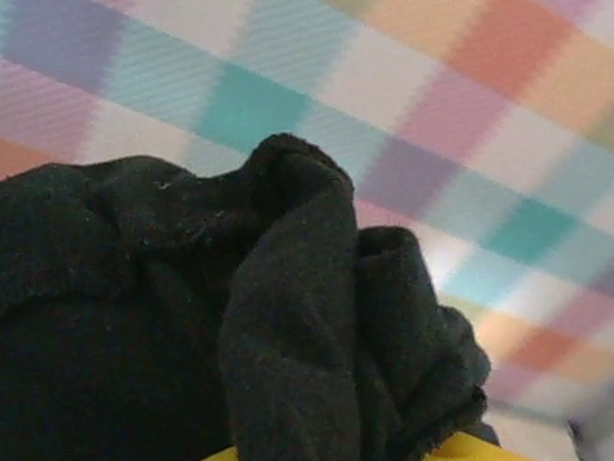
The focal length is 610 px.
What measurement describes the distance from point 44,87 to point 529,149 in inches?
18.56

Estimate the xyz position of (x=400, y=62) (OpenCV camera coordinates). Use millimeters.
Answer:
(86, -153, 548)

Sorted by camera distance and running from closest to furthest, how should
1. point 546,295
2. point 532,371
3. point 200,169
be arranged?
point 200,169 < point 546,295 < point 532,371

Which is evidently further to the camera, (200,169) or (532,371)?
(532,371)

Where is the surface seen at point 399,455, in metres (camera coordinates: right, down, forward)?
(0.011, 0.027, 0.074)

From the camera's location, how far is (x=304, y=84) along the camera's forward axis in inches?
22.19

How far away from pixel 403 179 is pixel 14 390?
560 mm

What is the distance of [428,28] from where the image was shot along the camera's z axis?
1.724 feet

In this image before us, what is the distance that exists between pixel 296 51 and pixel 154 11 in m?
0.12

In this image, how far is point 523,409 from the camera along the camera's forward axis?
0.95 m

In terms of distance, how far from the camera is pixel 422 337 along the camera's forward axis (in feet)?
0.27

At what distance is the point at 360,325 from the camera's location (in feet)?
0.27

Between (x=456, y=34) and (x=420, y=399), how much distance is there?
507 millimetres

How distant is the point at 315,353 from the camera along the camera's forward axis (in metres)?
0.07

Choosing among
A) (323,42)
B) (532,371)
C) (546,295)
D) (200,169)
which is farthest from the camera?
(532,371)

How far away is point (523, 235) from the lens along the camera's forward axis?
69.7cm

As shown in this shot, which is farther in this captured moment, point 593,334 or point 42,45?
point 593,334

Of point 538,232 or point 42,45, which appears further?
point 538,232

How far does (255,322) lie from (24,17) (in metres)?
0.54

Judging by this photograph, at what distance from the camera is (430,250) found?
2.341 feet

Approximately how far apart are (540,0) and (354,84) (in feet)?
0.59

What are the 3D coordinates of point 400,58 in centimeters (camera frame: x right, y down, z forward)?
(8.6, -15.6, 54.4)

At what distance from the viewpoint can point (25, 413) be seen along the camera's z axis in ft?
0.35
